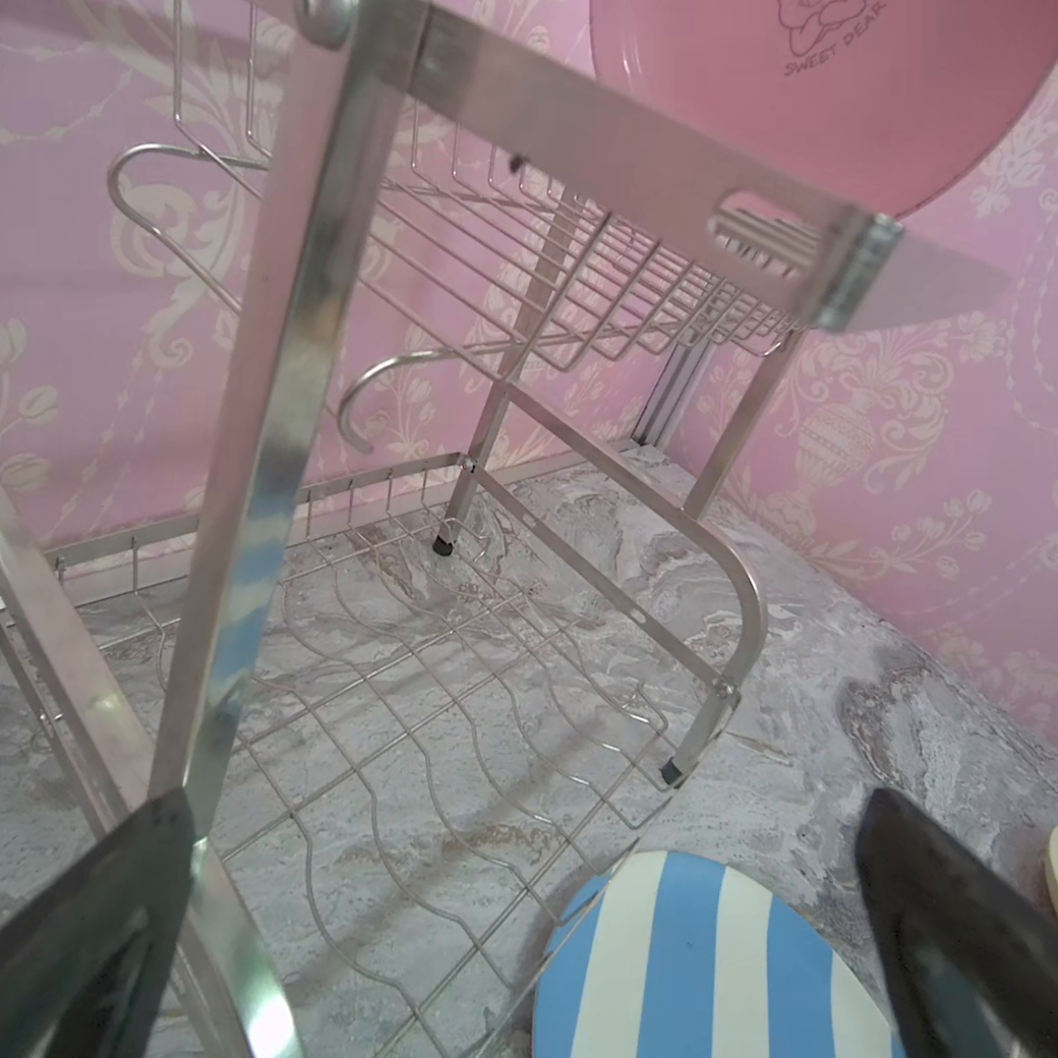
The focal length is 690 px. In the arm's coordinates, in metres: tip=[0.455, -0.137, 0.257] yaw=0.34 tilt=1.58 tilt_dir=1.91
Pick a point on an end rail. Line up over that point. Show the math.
End rail: pixel (611, 103)
Spot straight below the gripper: below the picture
Error right in the picture: about -0.019 m
Error up in the picture: about 0.026 m
Picture right, in the arm's axes = (cos(yaw), sin(yaw)) = (cos(0.34), sin(0.34)) = (0.943, 0.333)
Picture up, in the arm's axes = (-sin(yaw), cos(yaw)) = (-0.333, 0.943)
Move = error right * picture right + error up * picture up = -0.019 * (0.943, 0.333) + 0.026 * (-0.333, 0.943) = (-0.027, 0.018) m
Target = tip + move = (0.455, -0.137) + (-0.027, 0.018) = (0.428, -0.119) m
Distance to move = sqrt((-0.027)^2 + 0.018^2) = 0.032 m
Lined up already (within 0.02 m)? 0.032 >= 0.02, so no
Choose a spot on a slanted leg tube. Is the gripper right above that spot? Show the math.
Slanted leg tube: pixel (274, 471)
Spot straight below the gripper: below the picture
Error right in the picture: about -0.049 m
Error up in the picture: about 0.035 m
Picture right, in the arm's axes = (cos(yaw), sin(yaw)) = (cos(0.34), sin(0.34)) = (0.943, 0.333)
Picture up, in the arm's axes = (-sin(yaw), cos(yaw)) = (-0.333, 0.943)
Move = error right * picture right + error up * picture up = -0.049 * (0.943, 0.333) + 0.035 * (-0.333, 0.943) = (-0.058, 0.017) m
Target = tip + move = (0.455, -0.137) + (-0.058, 0.017) = (0.397, -0.120) m
Distance to move = sqrt((-0.058)^2 + 0.017^2) = 0.060 m
Lined up (within 0.02 m)? 0.060 >= 0.02, so no
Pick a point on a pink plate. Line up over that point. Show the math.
Pink plate: pixel (823, 16)
Spot straight below the gripper: below the picture
Error right in the picture: about 0.092 m
Error up in the picture: about 0.289 m
Picture right, in the arm's axes = (cos(yaw), sin(yaw)) = (cos(0.34), sin(0.34)) = (0.943, 0.333)
Picture up, in the arm's axes = (-sin(yaw), cos(yaw)) = (-0.333, 0.943)
Move = error right * picture right + error up * picture up = 0.092 * (0.943, 0.333) + 0.289 * (-0.333, 0.943) = (-0.009, 0.303) m
Target = tip + move = (0.455, -0.137) + (-0.009, 0.303) = (0.446, 0.166) m
Distance to move = sqrt((-0.009)^2 + 0.303^2) = 0.303 m
Lined up already (within 0.02 m)? 0.303 >= 0.02, so no
